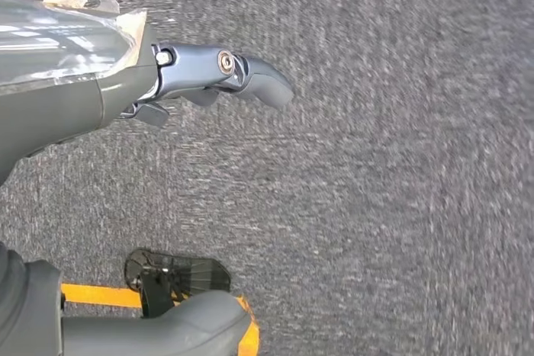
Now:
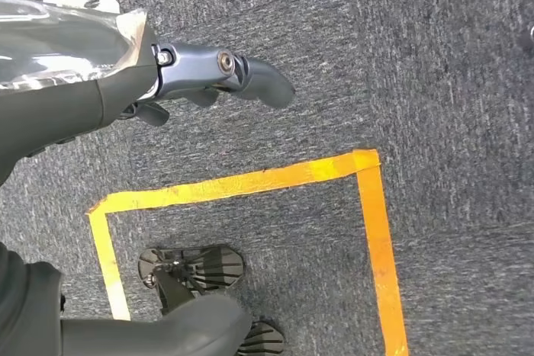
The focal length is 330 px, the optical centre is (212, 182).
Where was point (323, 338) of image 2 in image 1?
out of view
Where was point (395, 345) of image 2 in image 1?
out of view
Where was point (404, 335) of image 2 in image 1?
out of view
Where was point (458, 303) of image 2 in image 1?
out of view
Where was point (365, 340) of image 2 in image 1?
out of view
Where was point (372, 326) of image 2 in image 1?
out of view
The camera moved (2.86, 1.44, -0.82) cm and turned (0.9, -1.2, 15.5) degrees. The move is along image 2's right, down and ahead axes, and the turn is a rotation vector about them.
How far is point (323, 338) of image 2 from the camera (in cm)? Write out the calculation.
Same point in image 1: out of view, so can't triangulate
Estimated depth ≈ 53.4 cm
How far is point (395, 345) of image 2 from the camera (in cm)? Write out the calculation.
Same point in image 1: out of view, so can't triangulate
Estimated depth ≈ 52.0 cm
